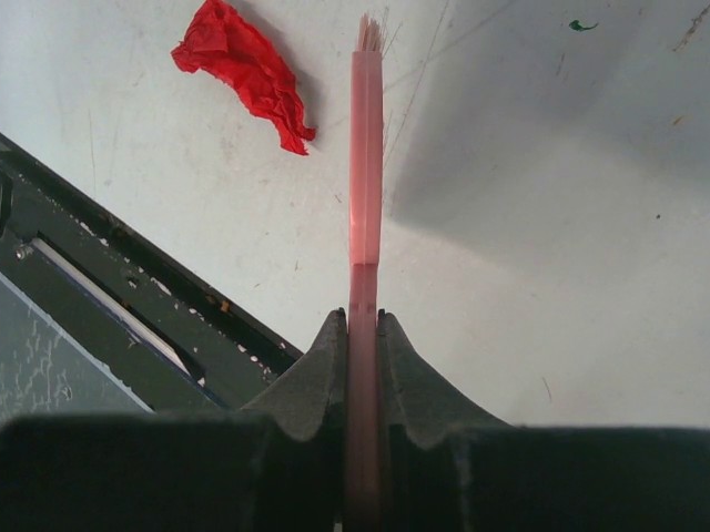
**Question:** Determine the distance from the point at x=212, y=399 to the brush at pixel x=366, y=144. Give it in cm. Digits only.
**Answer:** 31.6

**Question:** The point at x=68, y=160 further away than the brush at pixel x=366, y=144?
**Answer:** Yes

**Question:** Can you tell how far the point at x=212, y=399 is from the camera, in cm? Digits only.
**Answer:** 39.5

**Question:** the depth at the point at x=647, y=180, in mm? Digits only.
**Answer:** 223

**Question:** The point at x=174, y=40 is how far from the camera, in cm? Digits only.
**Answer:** 33.9

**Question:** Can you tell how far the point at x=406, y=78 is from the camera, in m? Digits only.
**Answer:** 0.268

